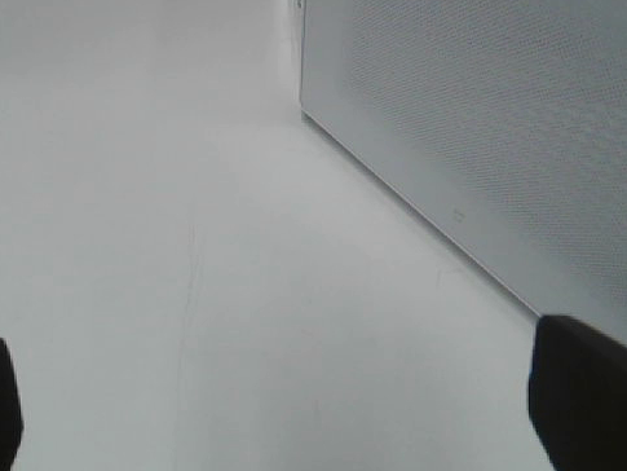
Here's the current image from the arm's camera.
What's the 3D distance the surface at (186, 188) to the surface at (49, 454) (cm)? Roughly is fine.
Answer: I get 22 centimetres.
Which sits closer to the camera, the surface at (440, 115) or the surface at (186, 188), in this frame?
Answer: Closer: the surface at (440, 115)
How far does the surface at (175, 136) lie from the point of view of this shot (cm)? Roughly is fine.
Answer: It's about 54 centimetres away.
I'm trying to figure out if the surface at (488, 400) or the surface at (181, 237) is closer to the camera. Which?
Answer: The surface at (488, 400) sits closer.
